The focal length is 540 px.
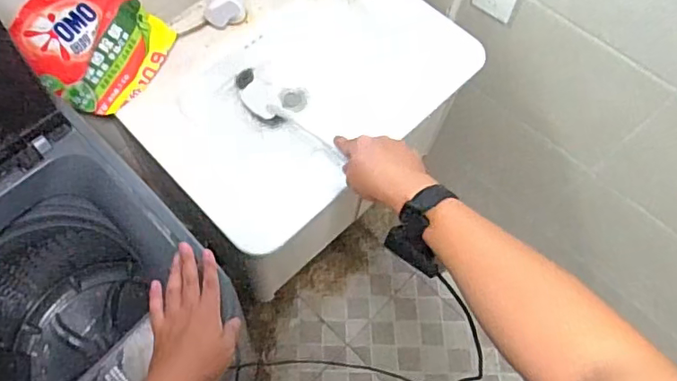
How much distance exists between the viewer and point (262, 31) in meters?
1.052

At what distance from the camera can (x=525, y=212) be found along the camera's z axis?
147.5 cm

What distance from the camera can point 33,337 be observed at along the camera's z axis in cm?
112.6

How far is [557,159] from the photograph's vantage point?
51.88 inches

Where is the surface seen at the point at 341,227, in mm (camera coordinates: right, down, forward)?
(4, 81, 1207)

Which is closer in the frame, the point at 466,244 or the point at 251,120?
the point at 466,244

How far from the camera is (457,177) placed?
150.2cm

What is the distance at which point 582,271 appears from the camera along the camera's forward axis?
58.66 inches

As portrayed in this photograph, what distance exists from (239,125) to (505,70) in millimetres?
616

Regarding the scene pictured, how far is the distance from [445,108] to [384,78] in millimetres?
203

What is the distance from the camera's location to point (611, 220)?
1330mm

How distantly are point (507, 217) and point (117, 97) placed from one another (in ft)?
3.467

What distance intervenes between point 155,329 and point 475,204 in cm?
106.0

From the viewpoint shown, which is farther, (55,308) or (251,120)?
(55,308)

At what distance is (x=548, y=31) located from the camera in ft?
3.574

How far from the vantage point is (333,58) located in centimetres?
108.6

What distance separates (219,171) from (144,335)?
1.367 feet

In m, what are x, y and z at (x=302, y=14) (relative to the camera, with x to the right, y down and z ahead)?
(-0.074, -0.359, 1.073)

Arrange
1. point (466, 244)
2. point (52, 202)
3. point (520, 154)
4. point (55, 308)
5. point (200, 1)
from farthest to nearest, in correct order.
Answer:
point (520, 154)
point (55, 308)
point (200, 1)
point (52, 202)
point (466, 244)

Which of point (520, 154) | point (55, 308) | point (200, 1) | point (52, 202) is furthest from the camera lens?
point (520, 154)

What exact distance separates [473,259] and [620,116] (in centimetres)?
78.5

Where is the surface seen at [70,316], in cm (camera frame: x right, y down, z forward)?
(-60.8, 28.5, 118.8)

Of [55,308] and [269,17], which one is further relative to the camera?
[55,308]
